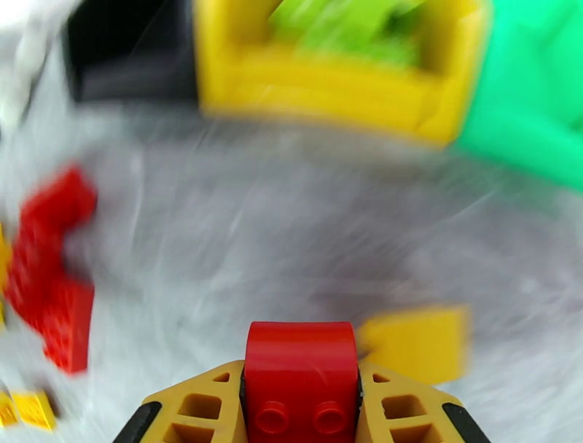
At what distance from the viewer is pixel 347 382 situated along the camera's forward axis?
0.069 metres

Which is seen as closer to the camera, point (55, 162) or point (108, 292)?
point (108, 292)

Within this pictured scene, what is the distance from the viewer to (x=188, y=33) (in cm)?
11.5

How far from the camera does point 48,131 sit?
195 millimetres

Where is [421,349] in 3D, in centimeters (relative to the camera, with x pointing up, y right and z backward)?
(-5.0, 4.9, -10.8)

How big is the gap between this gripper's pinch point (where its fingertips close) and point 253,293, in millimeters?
67

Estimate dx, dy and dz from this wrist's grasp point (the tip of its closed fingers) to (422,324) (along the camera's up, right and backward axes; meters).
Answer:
(0.009, 0.046, -0.020)

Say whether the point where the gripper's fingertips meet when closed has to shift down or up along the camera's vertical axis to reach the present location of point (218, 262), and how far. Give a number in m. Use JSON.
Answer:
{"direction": "up", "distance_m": 0.029}

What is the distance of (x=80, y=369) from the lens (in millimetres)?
144

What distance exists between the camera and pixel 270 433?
61 millimetres

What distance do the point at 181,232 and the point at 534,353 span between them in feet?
0.720

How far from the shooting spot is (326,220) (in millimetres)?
153

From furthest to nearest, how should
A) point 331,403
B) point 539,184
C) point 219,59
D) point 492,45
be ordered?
1. point 539,184
2. point 219,59
3. point 492,45
4. point 331,403

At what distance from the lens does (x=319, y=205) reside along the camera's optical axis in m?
0.155

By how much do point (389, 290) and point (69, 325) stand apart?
18.8 cm

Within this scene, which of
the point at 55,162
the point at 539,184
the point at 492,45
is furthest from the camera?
the point at 55,162

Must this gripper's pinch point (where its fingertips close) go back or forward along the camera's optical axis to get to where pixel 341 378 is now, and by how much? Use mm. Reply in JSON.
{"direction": "back", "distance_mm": 21}

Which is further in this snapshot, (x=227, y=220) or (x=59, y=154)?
(x=59, y=154)

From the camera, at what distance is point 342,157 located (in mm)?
158

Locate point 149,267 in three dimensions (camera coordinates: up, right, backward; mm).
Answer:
(-25, -86, -159)

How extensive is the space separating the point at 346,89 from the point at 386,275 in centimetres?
8.9

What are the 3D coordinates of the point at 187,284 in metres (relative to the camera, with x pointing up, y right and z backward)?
(-0.033, -0.060, -0.155)

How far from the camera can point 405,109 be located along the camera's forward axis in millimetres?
120

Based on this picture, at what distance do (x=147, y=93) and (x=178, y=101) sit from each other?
2.3cm

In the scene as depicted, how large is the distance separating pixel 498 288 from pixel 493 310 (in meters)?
0.012

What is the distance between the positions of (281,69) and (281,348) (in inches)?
4.34

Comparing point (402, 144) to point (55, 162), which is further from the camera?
point (55, 162)
